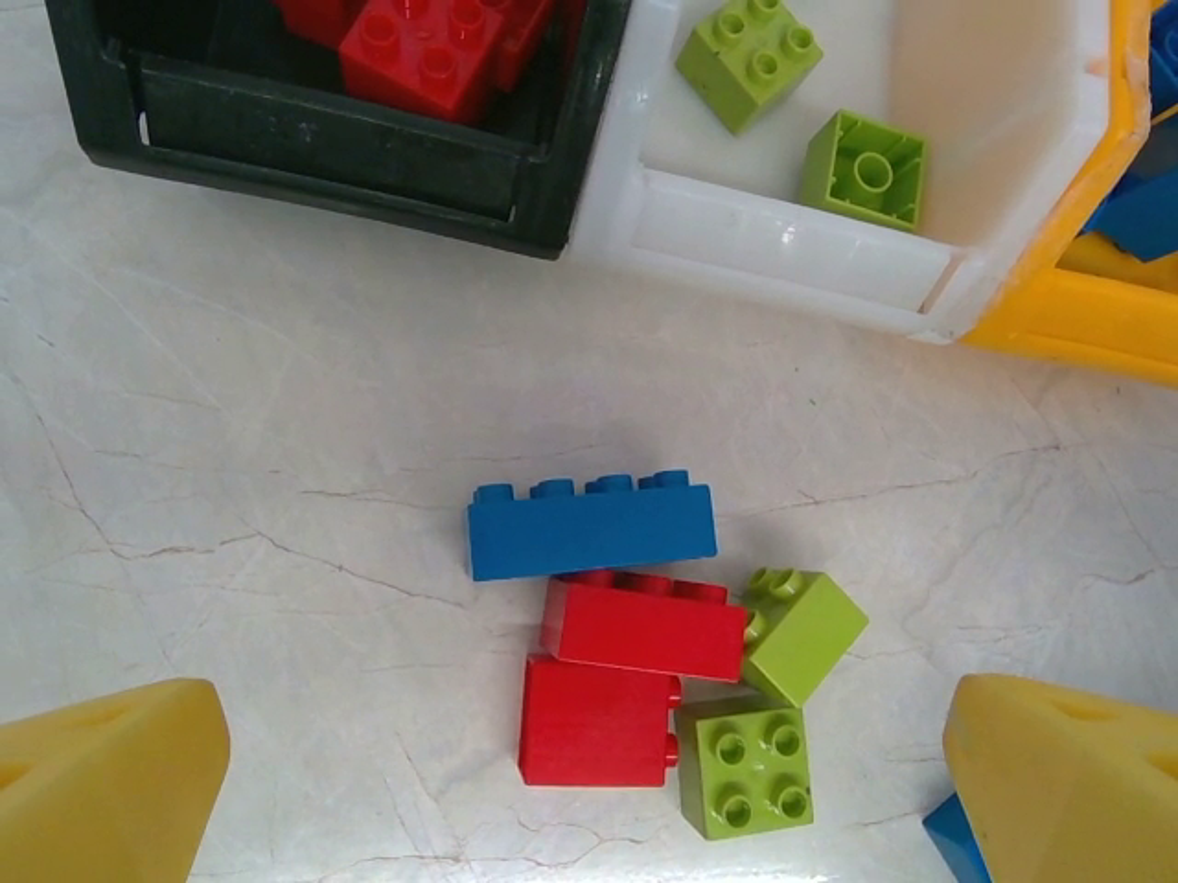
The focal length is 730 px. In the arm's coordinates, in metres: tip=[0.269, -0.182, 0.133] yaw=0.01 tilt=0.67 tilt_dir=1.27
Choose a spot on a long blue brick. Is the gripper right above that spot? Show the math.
Long blue brick: pixel (589, 525)
Going straight down, the gripper lands at: (484, 641)
Offset right in the image ≈ 0.022 m
Offset up in the image ≈ 0.031 m
Image right, in the arm's axes = (cos(yaw), sin(yaw)) = (cos(0.01), sin(0.01)) = (1.000, 0.010)
Image up, in the arm's axes = (-sin(yaw), cos(yaw)) = (-0.010, 1.000)
Move = offset right · image right + offset up · image up = 0.022 · (1.000, 0.010) + 0.031 · (-0.010, 1.000) = (0.022, 0.031) m
Target = tip + move = (0.269, -0.182) + (0.022, 0.031) = (0.291, -0.151) m
Distance to move = √(0.022² + 0.031²) = 0.038 m
Lined up (within 0.02 m)? 0.038 ≥ 0.02, so no
